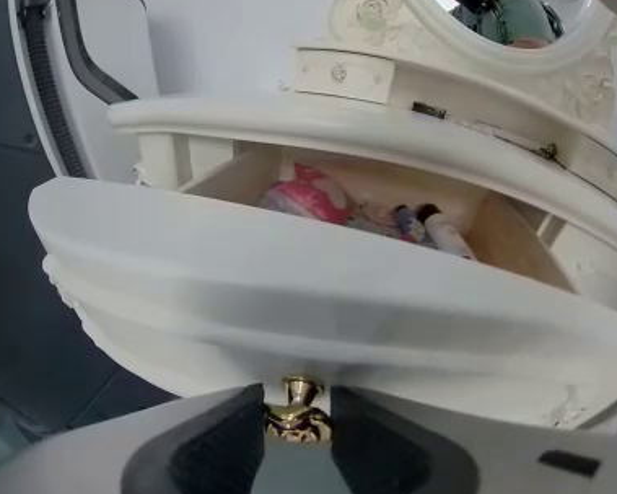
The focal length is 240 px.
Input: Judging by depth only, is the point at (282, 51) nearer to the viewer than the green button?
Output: This image doesn't seem to have a green button in it.
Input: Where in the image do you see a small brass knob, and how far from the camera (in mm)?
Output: (300, 411), 84mm
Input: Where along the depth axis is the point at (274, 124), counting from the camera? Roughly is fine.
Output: The camera is 178mm from the point at (274, 124).
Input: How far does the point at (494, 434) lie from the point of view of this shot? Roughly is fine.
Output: About 47mm from the camera.
